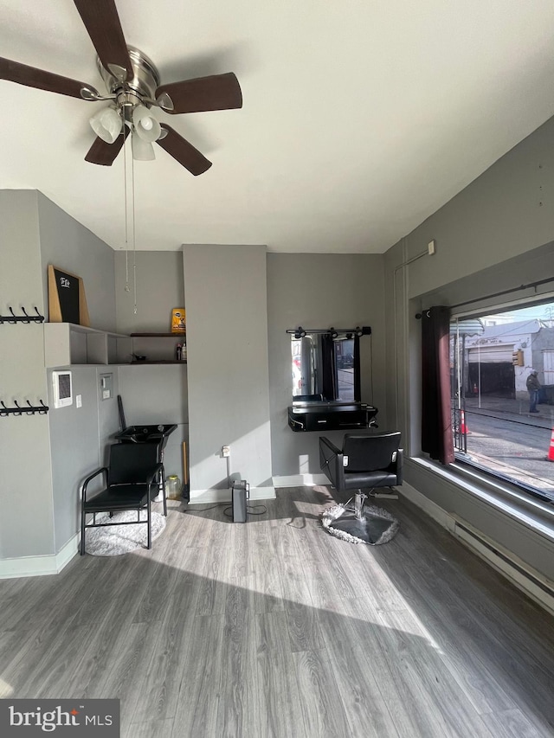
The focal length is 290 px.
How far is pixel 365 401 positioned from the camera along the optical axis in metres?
3.66

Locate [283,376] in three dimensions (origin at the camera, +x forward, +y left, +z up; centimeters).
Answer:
(354, -8, -9)

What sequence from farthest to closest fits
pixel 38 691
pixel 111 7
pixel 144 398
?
pixel 144 398 > pixel 38 691 > pixel 111 7

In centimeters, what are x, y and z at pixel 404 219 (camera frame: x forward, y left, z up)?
(272, -118, 139)

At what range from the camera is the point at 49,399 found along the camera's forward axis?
2.12m

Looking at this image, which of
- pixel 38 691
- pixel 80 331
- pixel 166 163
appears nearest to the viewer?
pixel 38 691

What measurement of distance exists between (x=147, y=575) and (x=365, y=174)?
10.5ft

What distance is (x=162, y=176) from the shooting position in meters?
1.98

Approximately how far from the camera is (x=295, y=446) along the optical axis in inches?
140

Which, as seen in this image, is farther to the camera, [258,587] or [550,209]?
[258,587]

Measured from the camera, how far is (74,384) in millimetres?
2447

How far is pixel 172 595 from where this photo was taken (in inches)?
74.7

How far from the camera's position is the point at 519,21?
43.8 inches

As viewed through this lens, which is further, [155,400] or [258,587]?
[155,400]

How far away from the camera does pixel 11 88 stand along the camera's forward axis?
1.33 metres

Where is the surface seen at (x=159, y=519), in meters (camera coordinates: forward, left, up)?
(2.79, 1.11, -1.43)

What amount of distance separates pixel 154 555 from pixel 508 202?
11.5ft

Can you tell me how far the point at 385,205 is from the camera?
2461 mm

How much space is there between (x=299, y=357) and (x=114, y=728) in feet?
9.86

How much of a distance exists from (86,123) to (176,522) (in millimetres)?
3024

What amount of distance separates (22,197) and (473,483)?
4.12m

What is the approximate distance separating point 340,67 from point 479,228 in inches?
56.6

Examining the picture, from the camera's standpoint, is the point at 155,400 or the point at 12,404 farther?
the point at 155,400
